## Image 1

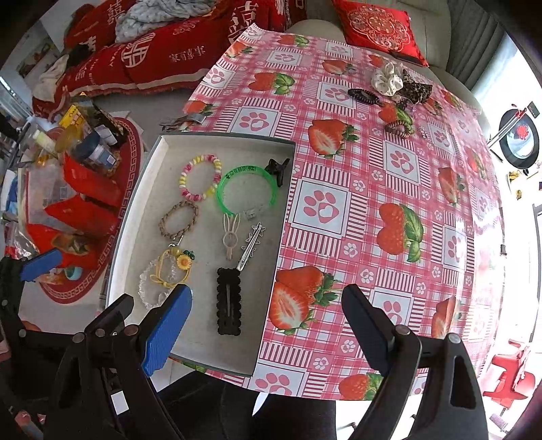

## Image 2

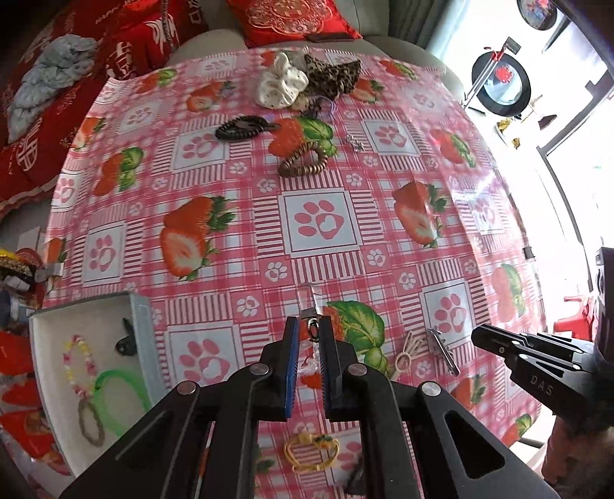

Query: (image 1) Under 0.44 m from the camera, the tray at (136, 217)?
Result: Yes.
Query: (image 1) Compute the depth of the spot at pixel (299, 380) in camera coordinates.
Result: ~0.210 m.
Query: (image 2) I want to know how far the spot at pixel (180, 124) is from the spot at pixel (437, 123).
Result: ~0.410 m.
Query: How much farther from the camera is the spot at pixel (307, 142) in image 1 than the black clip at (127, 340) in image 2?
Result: 0.131 m.
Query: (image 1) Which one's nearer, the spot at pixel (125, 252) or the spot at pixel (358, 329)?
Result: The spot at pixel (358, 329).
